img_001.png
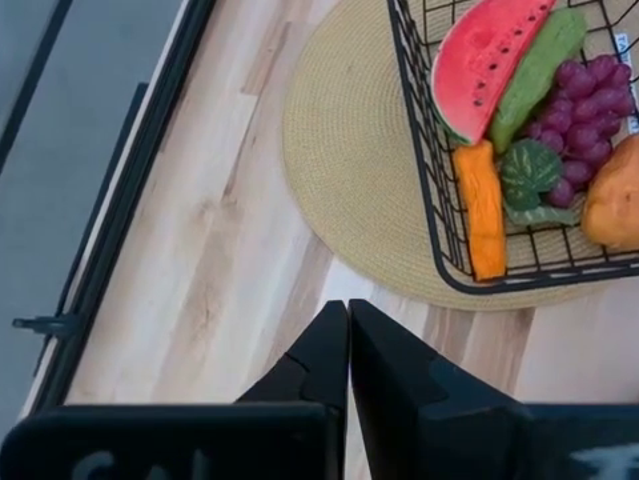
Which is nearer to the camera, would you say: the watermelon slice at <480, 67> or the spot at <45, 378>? the watermelon slice at <480, 67>
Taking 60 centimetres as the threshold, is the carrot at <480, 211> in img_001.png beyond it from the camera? no
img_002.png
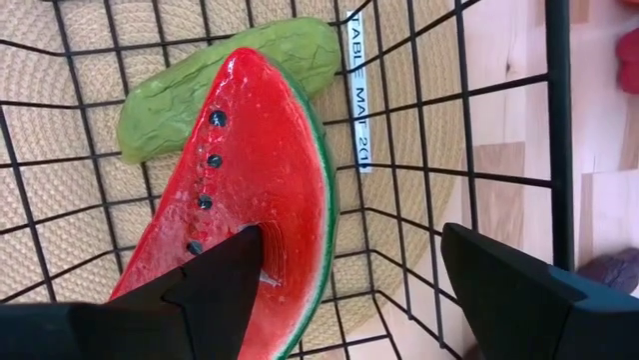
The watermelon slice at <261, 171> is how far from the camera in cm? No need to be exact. 10 centimetres
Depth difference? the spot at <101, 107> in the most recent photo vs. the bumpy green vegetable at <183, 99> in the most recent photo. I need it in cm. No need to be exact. 3 centimetres
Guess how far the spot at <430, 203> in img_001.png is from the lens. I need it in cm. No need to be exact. 26 centimetres
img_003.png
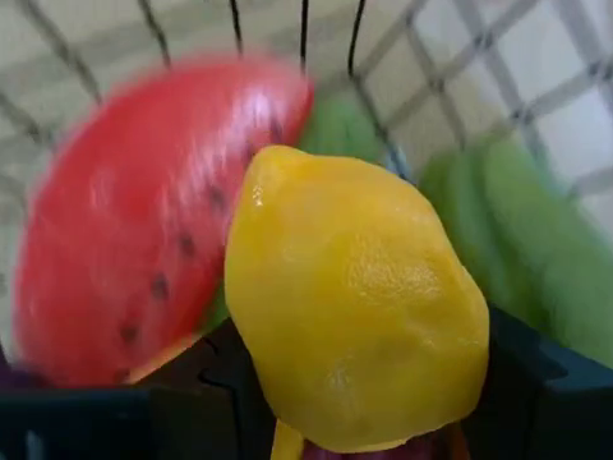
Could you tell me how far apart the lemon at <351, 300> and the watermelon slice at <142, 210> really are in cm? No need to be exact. 9 centimetres
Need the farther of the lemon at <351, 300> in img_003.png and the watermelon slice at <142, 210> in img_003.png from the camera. the watermelon slice
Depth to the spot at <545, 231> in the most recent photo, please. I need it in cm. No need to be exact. 10 centimetres
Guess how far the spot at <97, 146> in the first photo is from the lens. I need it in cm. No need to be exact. 162 centimetres
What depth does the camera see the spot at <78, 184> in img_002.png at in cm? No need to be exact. 19 centimetres
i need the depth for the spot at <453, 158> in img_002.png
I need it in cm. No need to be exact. 21 centimetres
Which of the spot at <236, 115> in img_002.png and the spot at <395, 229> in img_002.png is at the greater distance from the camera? the spot at <395, 229> in img_002.png
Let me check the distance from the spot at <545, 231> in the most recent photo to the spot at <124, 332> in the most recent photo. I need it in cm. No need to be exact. 12 centimetres
